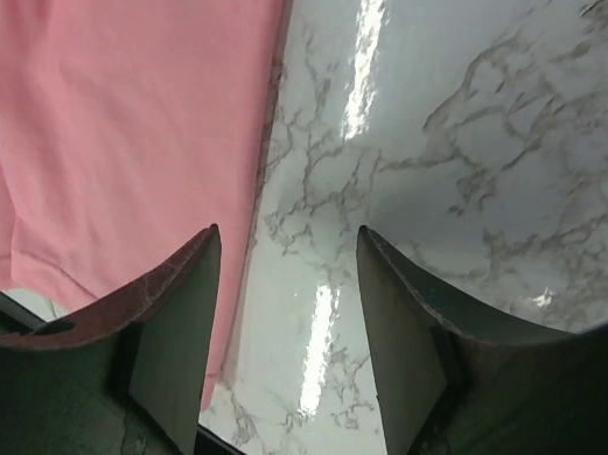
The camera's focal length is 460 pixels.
Does the TCP fall short of the pink t-shirt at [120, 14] after 4.4 centimeters along its heading?
Answer:
yep
Is the gripper pointing at the pink t-shirt tightly enough, meaning within 3 centimeters?
Answer:
nope
